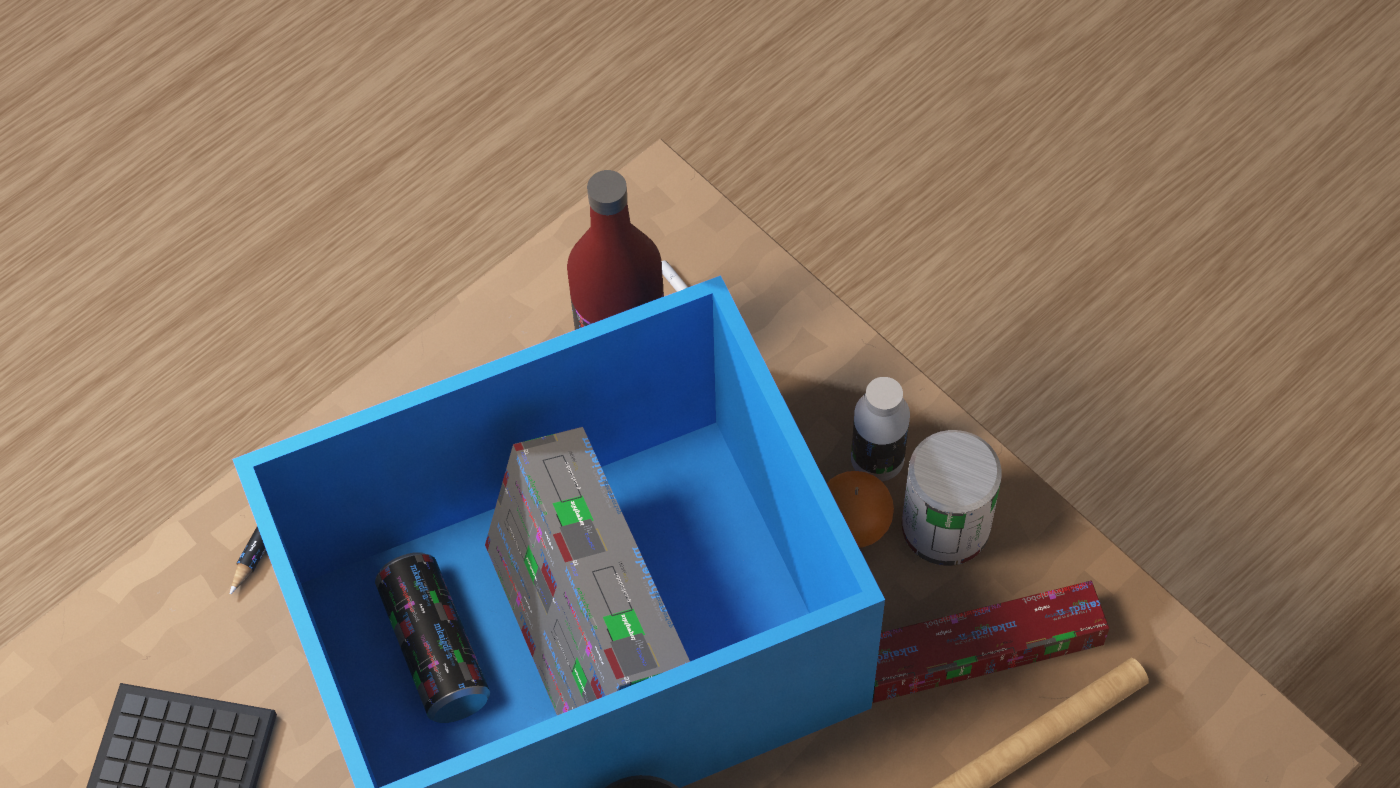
The bottle near (880, 429) lies at a distance from the can near (950, 497) of about 0.09 meters.
The box near (576, 574) has a depth from the camera of 1.80 meters.
The bottle near (880, 429) sits 1.94 meters from the camera.
A string stretched from pixel (493, 548) to the battery near (672, 277) would measure 0.31 meters.
The box near (576, 574) lies at a distance from pixel (162, 18) of about 1.89 meters.
Relative to the camera, the battery near (672, 277) sits at a depth of 2.10 meters.
